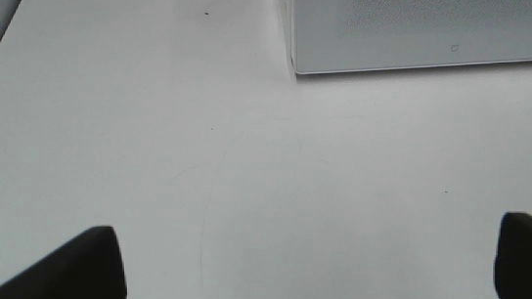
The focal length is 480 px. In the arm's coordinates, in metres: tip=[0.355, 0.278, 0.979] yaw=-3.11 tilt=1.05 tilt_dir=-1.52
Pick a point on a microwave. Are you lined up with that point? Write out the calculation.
Microwave: pixel (375, 1)
Going straight down, the gripper lands: below the image
Gap right in the image ≈ 0.061 m
Gap up in the image ≈ 0.348 m
Image right, in the arm's axes = (cos(yaw), sin(yaw)) = (cos(-3.11), sin(-3.11)) = (-1.000, -0.032)
Image up, in the arm's axes = (-sin(yaw), cos(yaw)) = (0.032, -1.000)
Move = gap right × image right + gap up × image up = 0.061 × (-1.000, -0.032) + 0.348 × (0.032, -1.000) = (-0.050, -0.350) m
New position = tip + move = (0.355, 0.278) + (-0.050, -0.350) = (0.305, -0.072) m
Distance to move = √((-0.050)² + (-0.350)²) = 0.354 m
Lined up (within 0.02 m)? 0.354 ≥ 0.02, so no
